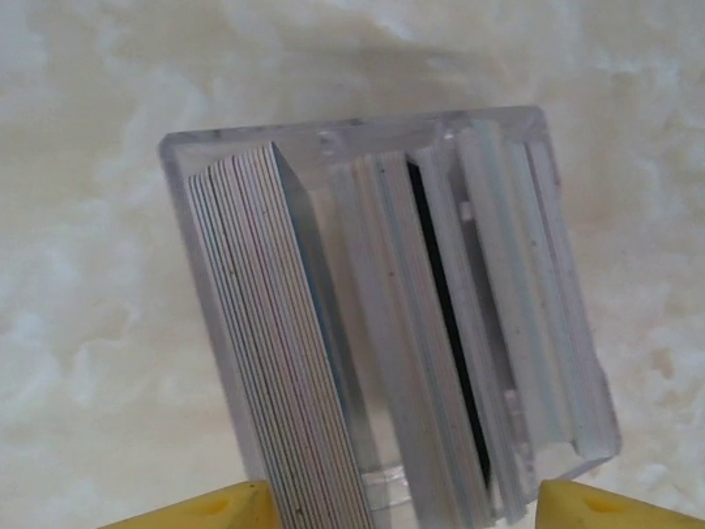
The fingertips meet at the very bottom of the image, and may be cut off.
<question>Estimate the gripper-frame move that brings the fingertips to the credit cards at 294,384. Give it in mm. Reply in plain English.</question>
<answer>The fingertips will meet the credit cards at 294,384 after a gripper-frame move of 20 mm to the left, 21 mm up and 7 mm forward.</answer>
